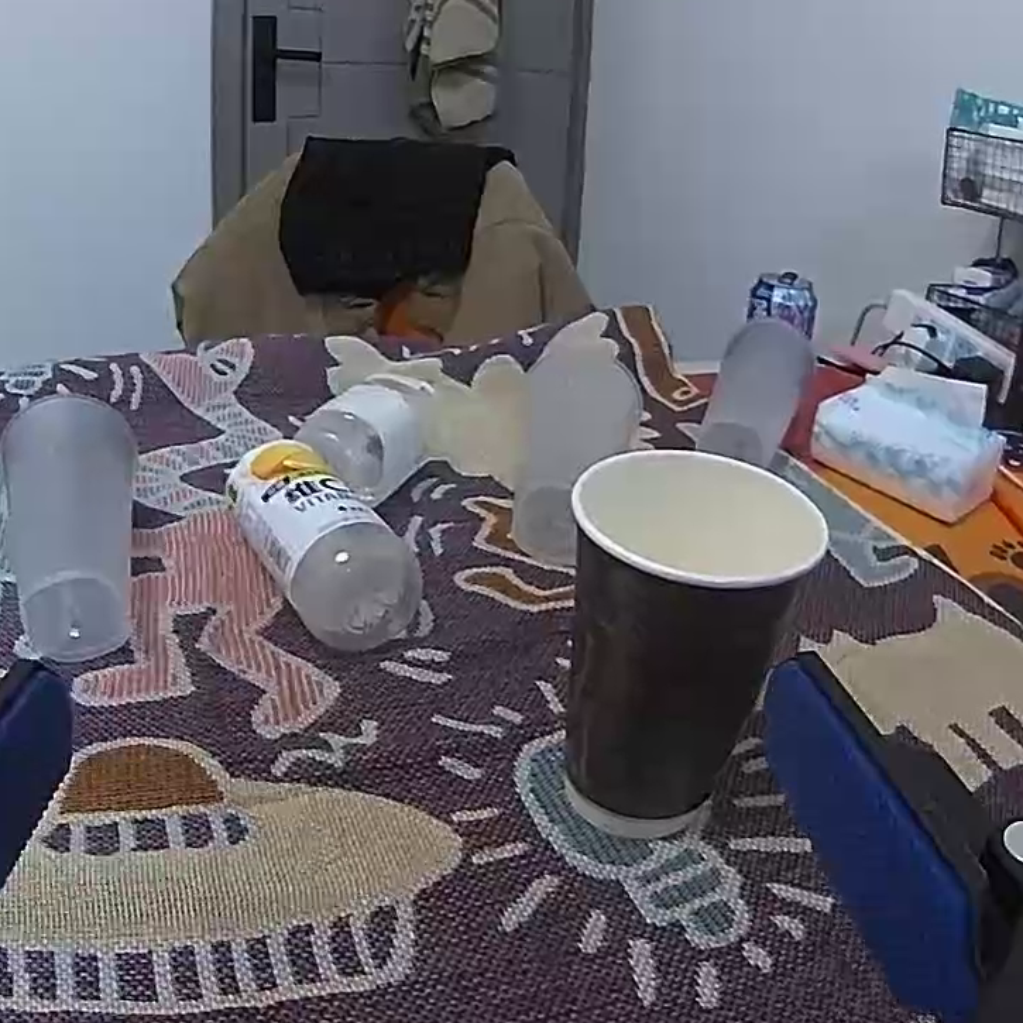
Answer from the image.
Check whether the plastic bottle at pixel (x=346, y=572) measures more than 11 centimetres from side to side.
nope
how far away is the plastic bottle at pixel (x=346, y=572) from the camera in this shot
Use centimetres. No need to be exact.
40
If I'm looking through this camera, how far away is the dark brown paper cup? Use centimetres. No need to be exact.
28
